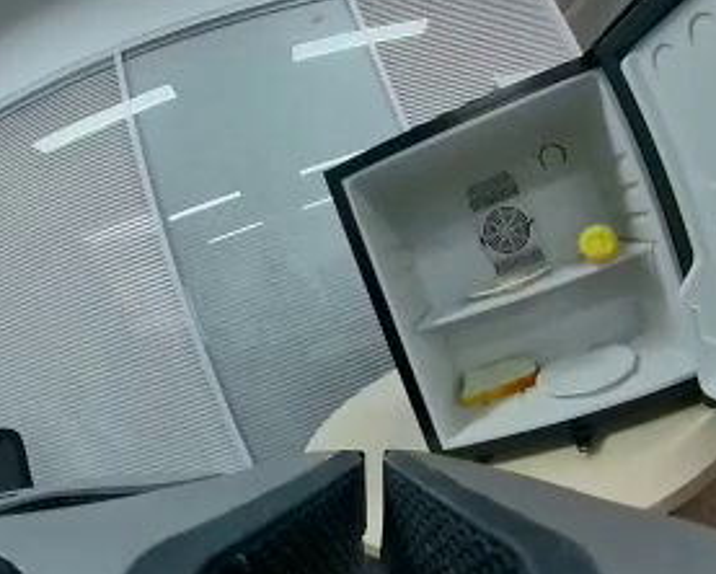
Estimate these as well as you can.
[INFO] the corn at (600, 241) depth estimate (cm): 44.2
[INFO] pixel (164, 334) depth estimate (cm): 149.2
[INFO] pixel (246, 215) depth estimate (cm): 153.1
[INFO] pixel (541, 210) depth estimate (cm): 63.4
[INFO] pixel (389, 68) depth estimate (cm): 163.8
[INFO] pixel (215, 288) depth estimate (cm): 151.1
